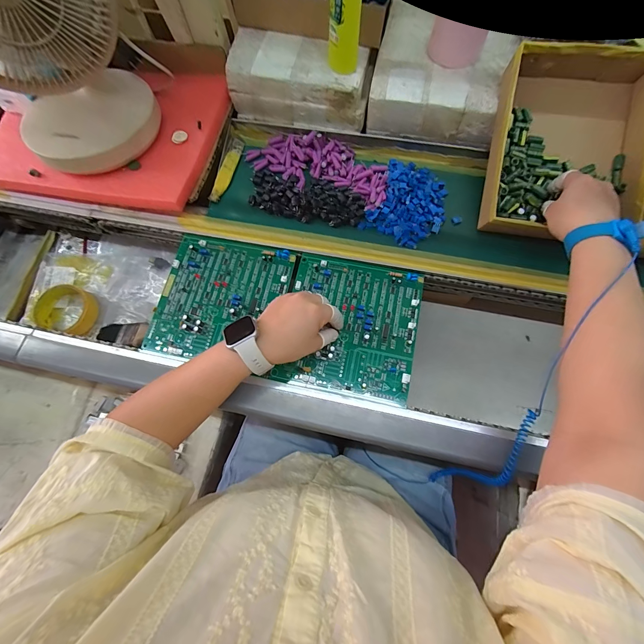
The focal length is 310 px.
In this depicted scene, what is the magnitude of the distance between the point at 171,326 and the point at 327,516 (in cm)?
31.3

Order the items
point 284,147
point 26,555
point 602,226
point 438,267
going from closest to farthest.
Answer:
point 26,555, point 602,226, point 438,267, point 284,147

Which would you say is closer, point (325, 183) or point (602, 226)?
point (602, 226)

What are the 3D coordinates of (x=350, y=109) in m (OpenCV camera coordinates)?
(0.045, -0.338, 0.494)

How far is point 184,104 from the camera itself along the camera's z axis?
1.640ft

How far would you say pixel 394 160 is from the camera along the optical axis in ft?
1.626

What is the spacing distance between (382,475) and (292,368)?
0.252 meters

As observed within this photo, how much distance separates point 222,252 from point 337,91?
303 millimetres

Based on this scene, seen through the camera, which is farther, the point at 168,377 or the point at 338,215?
the point at 338,215

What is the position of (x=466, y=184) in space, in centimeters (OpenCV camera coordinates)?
(22.1, -21.1, 47.6)

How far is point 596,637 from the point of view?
18.0 cm

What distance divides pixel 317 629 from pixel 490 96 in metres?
0.639

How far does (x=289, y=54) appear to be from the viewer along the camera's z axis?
1.585 ft

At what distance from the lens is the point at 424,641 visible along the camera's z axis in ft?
0.646

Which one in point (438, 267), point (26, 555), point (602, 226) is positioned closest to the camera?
point (26, 555)

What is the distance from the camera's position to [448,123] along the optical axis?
48.1 centimetres

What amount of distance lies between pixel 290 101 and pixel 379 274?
0.325 meters

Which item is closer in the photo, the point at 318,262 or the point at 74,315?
the point at 318,262

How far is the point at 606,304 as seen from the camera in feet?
0.962

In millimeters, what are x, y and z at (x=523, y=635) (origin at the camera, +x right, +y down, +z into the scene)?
(133, 206, 204)

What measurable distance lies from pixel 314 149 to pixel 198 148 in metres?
0.179

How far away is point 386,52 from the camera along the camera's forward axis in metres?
0.486

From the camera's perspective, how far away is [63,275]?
54.6 cm
